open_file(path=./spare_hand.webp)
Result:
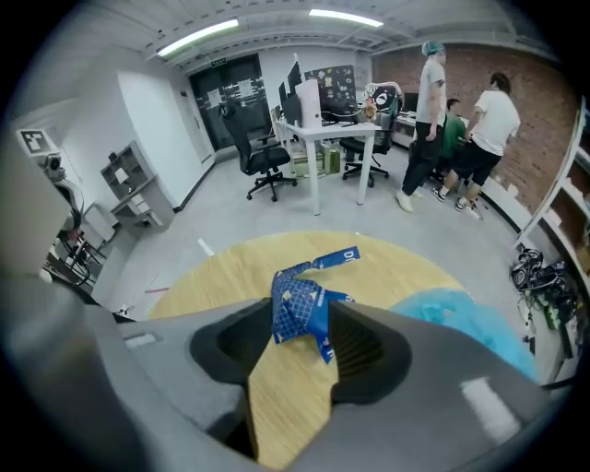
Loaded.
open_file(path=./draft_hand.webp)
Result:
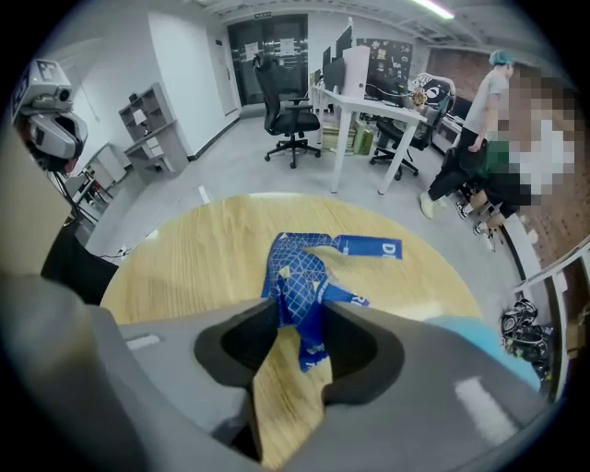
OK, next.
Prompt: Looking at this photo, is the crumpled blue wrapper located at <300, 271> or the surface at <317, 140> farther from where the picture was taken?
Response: The surface at <317, 140>

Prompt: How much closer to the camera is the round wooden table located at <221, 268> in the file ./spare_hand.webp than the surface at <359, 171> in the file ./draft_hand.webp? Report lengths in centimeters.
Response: 121.0cm

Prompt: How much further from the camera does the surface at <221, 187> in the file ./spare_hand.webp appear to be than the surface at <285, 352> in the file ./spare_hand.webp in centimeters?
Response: 207.0cm

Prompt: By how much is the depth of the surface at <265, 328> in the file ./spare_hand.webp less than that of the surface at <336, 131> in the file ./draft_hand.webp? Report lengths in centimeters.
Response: 142.8cm

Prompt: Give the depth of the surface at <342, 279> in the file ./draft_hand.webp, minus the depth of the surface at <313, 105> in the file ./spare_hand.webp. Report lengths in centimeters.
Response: -58.6cm

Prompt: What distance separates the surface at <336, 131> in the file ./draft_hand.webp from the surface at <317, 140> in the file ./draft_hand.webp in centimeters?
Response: 34.9cm

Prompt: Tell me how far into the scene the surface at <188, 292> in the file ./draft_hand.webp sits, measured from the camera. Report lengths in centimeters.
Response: 12.3cm

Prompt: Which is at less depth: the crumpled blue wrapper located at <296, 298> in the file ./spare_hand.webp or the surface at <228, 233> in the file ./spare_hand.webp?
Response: The crumpled blue wrapper located at <296, 298> in the file ./spare_hand.webp

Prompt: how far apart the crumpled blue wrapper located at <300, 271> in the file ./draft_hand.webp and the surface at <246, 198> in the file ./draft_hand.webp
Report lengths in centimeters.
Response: 14.4cm

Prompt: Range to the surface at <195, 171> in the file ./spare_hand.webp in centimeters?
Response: 243.7cm

